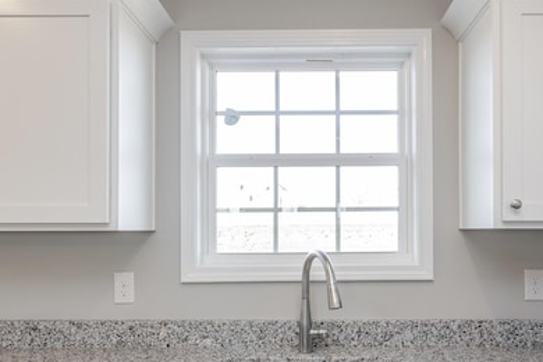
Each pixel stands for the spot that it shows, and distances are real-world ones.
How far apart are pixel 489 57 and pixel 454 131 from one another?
365 millimetres

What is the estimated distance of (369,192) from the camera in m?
1.95

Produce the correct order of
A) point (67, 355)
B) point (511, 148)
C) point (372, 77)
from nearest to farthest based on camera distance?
point (511, 148) < point (67, 355) < point (372, 77)

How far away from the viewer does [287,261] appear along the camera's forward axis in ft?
6.22

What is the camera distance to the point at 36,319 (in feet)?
6.07

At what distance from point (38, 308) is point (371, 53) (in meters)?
1.63

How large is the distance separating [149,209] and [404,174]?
101 centimetres

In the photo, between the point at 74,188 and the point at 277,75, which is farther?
the point at 277,75

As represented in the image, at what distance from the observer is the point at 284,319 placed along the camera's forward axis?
70.8 inches

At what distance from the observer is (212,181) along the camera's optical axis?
1972mm

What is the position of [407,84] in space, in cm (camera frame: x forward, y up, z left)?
(194, 39, -55)

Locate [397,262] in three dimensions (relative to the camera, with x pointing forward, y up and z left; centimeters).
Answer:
(185, -32, -50)

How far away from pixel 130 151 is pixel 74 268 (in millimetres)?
553

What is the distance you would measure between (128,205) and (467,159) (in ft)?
3.97

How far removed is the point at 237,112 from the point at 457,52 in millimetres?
901

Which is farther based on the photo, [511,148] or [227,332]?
[227,332]

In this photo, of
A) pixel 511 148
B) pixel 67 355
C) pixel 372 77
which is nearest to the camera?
pixel 511 148

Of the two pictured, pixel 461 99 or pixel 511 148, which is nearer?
pixel 511 148

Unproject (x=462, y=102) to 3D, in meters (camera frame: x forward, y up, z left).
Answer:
(1.78, 0.30, -0.72)

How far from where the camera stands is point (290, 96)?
6.64ft

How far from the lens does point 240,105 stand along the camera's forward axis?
6.68ft

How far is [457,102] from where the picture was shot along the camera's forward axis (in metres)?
1.83

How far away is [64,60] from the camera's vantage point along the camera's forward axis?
5.13 ft
